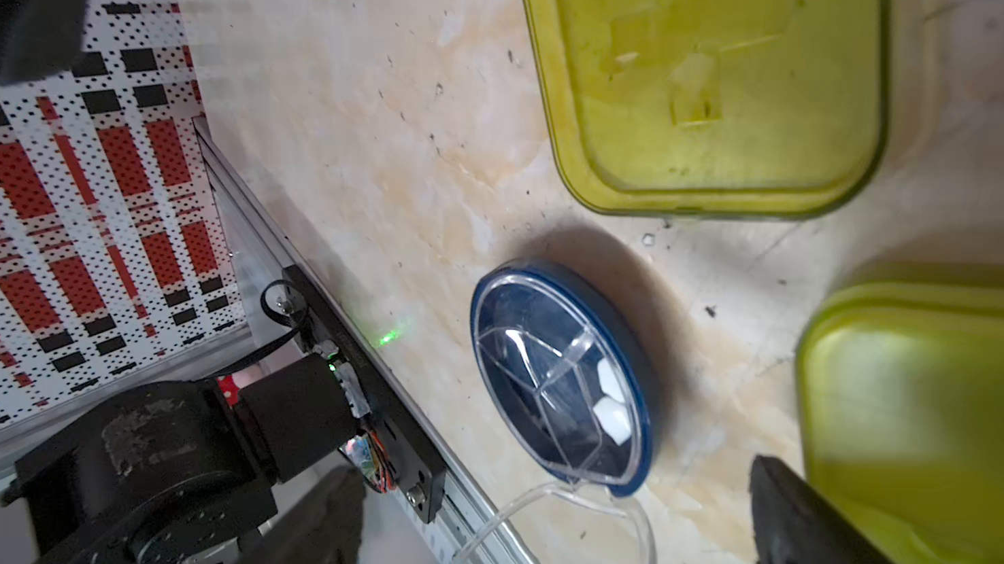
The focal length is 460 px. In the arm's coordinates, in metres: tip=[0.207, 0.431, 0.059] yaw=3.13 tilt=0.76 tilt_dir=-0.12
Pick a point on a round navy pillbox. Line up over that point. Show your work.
Round navy pillbox: at (562, 378)
Where the gripper would land: (641, 416)
Offset right in the picture ≈ -0.028 m
Offset up in the picture ≈ -0.004 m
Picture right, in the arm's axes = (cos(yaw), sin(yaw)) = (cos(3.13), sin(3.13)) = (-1.000, 0.012)
Picture up, in the arm's axes = (-sin(yaw), cos(yaw)) = (-0.012, -1.000)
Move = offset right * picture right + offset up * picture up = -0.028 * (-1.000, 0.012) + (-0.004) * (-0.012, -1.000) = (0.028, 0.004) m
Target = tip + move = (0.207, 0.431) + (0.028, 0.004) = (0.235, 0.435) m
Distance to move = sqrt(0.028^2 + 0.004^2) = 0.028 m
Lined up to begin with (within 0.02 m)? 0.028 >= 0.02, so no
